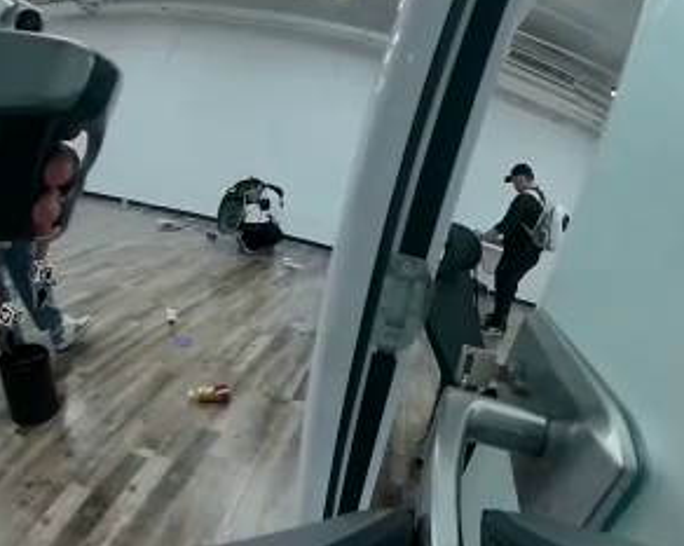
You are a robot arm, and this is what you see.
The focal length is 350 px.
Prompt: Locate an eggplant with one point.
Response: not in view

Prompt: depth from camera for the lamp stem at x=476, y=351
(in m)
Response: not in the image

Prompt: Of the two, pixel x=167, y=233 and the person at x=518, y=235, which is closest to the camera?
Response: the person at x=518, y=235

